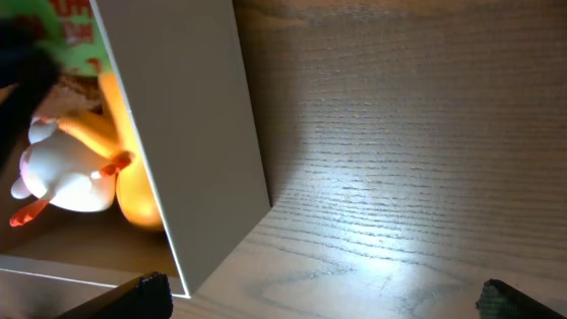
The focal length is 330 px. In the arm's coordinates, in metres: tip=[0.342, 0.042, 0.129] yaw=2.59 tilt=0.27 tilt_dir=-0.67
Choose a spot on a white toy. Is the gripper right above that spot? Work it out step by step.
White toy: pixel (66, 173)
Spot straight below the gripper: (378, 155)
Gap right in the picture ≈ -0.175 m
Gap up in the picture ≈ -0.003 m
Picture right, in the arm's axes = (cos(yaw), sin(yaw)) = (cos(2.59), sin(2.59)) = (-0.852, 0.524)
Picture up, in the arm's axes = (-sin(yaw), cos(yaw)) = (-0.524, -0.852)
Move = gap right · picture right + gap up · picture up = -0.175 · (-0.852, 0.524) + (-0.003) · (-0.524, -0.852) = (0.151, -0.089) m
Goal = tip + move = (0.342, 0.042) + (0.151, -0.089) = (0.493, -0.047) m
Distance to move = √(0.151² + (-0.089)²) = 0.175 m
Lined up (within 0.02 m)? 0.175 ≥ 0.02, so no
